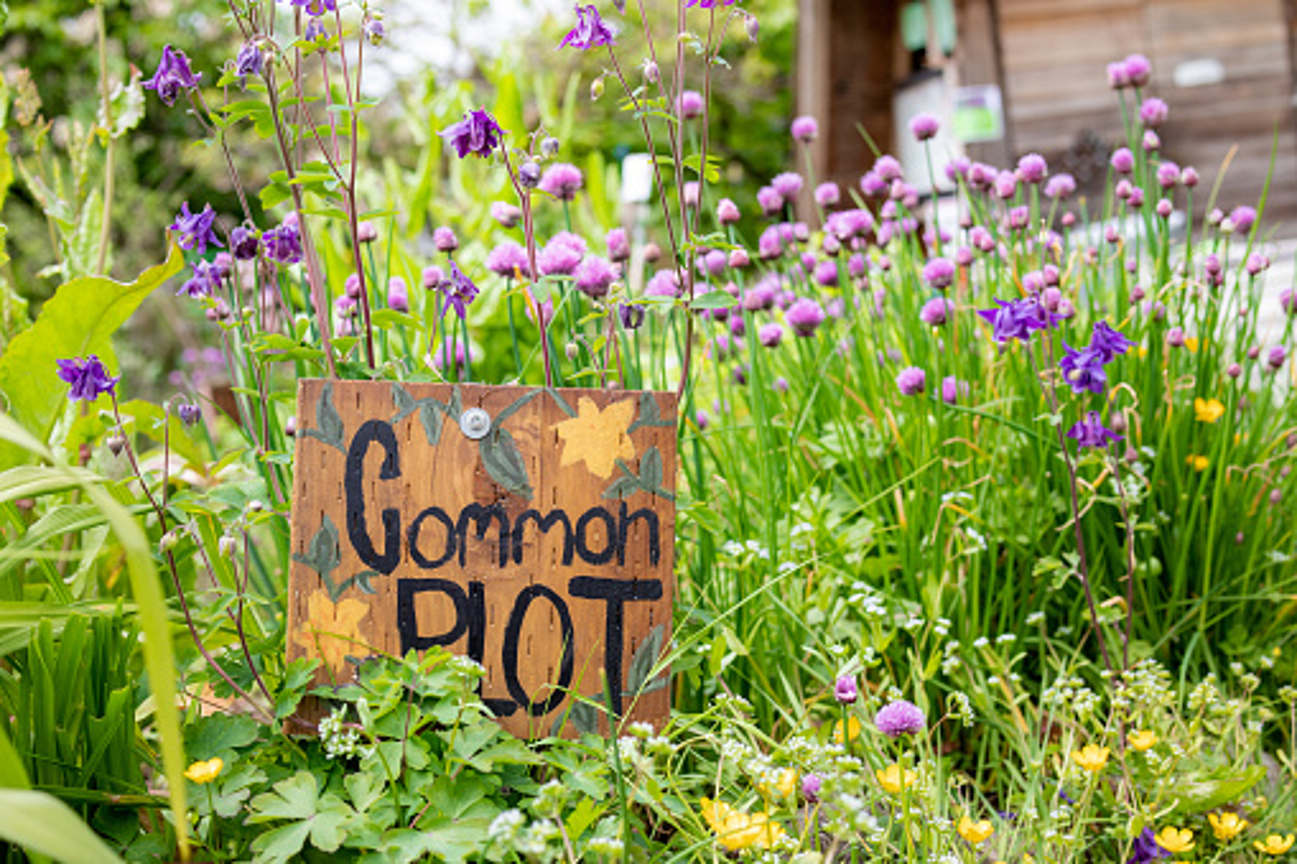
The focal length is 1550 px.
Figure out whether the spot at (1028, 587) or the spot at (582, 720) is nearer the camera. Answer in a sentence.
Between the spot at (582, 720) and the spot at (1028, 587), the one closer to the camera is the spot at (582, 720).
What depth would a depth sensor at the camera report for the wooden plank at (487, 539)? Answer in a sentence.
The camera is separated from the wooden plank at (487, 539) by 88.9 centimetres.
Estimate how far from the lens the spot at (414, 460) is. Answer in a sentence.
From where the picture was taken, the spot at (414, 460) is about 88.4 centimetres away.
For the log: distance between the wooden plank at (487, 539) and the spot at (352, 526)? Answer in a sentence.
The 3D distance between the wooden plank at (487, 539) and the spot at (352, 526) comes to 7.7 centimetres.
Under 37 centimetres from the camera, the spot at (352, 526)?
No.
